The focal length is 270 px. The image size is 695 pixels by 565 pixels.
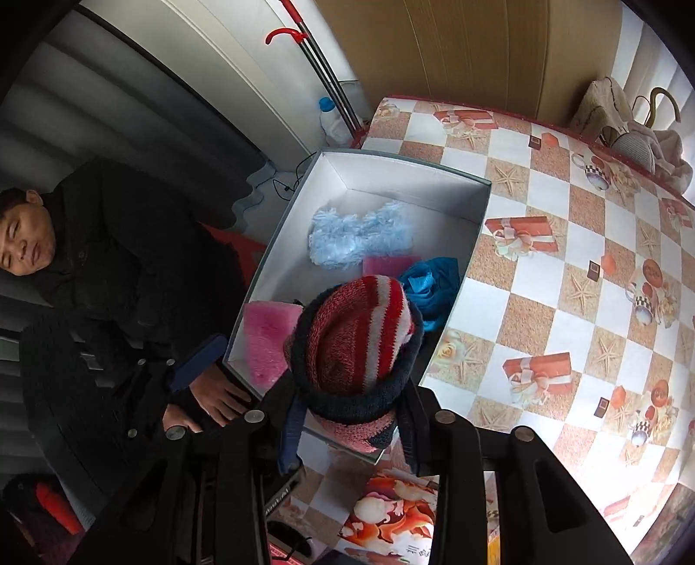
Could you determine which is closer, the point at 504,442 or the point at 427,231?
the point at 504,442

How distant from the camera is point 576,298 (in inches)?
9.62

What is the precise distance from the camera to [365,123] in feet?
2.65

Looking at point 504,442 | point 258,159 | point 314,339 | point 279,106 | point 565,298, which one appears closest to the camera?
point 504,442

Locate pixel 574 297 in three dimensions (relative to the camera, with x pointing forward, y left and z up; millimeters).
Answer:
(245, -277, -1)

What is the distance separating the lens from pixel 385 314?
8.6 cm

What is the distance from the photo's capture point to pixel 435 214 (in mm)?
323

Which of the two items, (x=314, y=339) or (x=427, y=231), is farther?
(x=427, y=231)

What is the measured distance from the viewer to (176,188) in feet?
2.67

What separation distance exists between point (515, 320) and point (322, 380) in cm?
27.7

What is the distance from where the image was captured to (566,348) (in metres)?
0.24

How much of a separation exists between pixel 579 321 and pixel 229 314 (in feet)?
2.22

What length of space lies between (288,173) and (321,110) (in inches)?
14.20

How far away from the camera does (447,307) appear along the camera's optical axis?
233mm

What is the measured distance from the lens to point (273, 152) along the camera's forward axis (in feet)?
3.36

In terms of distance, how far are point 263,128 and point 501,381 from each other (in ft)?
3.48

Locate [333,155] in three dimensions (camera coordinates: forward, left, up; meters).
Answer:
(0.292, 0.020, 0.171)

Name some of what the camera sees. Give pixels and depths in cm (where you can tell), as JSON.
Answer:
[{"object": "checkered table", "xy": [565, 261], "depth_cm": 25.6}, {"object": "hooked handle", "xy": [653, 106]}]
